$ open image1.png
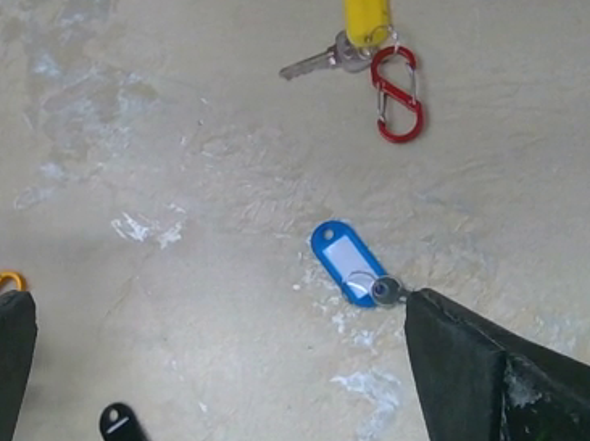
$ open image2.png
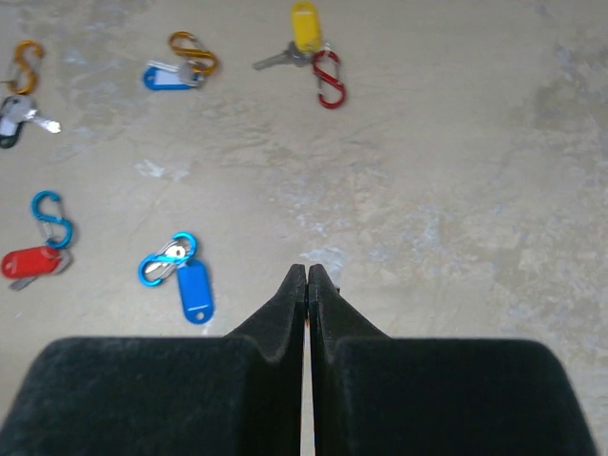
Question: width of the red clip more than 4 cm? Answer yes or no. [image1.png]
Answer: No.

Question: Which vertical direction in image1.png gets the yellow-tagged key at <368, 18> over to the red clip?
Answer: Down.

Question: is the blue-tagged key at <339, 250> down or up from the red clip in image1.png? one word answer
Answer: Down.

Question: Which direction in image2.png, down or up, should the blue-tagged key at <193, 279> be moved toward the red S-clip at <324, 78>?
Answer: Up.

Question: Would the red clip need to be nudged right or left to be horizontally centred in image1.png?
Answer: Left.

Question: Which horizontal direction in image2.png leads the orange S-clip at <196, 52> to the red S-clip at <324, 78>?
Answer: Right.

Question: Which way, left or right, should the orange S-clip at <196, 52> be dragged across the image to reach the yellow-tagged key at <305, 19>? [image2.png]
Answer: Right.

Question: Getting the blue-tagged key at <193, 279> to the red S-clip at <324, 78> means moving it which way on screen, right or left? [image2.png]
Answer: Right.

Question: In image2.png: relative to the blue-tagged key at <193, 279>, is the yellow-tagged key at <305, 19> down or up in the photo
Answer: Up.

